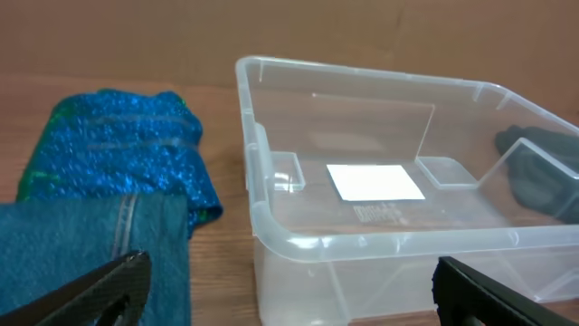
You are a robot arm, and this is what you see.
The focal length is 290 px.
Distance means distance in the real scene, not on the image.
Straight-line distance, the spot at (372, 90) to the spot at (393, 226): 17.8 cm.
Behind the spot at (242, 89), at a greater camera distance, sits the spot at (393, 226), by 6.8 cm.
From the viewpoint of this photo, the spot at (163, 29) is 51.8 cm away.
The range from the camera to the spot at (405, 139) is 45.2 cm.
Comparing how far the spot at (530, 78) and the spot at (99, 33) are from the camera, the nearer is the spot at (99, 33).
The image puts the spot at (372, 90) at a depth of 39.0 cm.
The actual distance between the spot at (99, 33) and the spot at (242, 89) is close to 39.6 cm.
